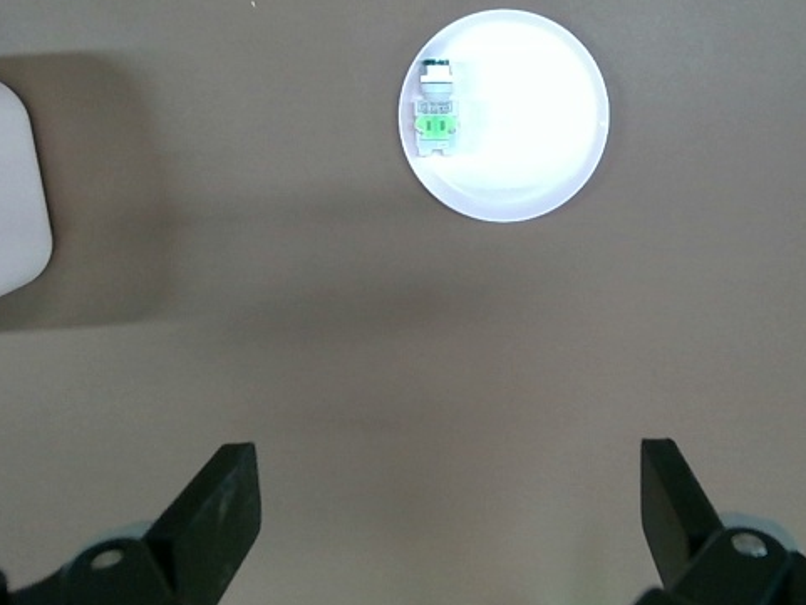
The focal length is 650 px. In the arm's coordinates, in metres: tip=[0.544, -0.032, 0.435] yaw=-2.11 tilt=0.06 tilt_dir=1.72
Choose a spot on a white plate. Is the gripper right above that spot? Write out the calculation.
White plate: at (532, 101)
Spot straight below the gripper: (499, 209)
Offset right in the picture: about 0.030 m
Offset up in the picture: about 0.096 m
Picture right, in the arm's axes = (cos(yaw), sin(yaw)) = (cos(-2.11), sin(-2.11)) = (-0.513, -0.858)
Picture up, in the arm's axes = (-sin(yaw), cos(yaw)) = (0.858, -0.513)
Move = offset right * picture right + offset up * picture up = 0.030 * (-0.513, -0.858) + 0.096 * (0.858, -0.513) = (0.067, -0.075) m
New position = tip + move = (0.544, -0.032) + (0.067, -0.075) = (0.611, -0.107) m
Length of the move = sqrt(0.067^2 + (-0.075)^2) = 0.101 m
Lined up (within 0.02 m)? 0.101 >= 0.02, so no
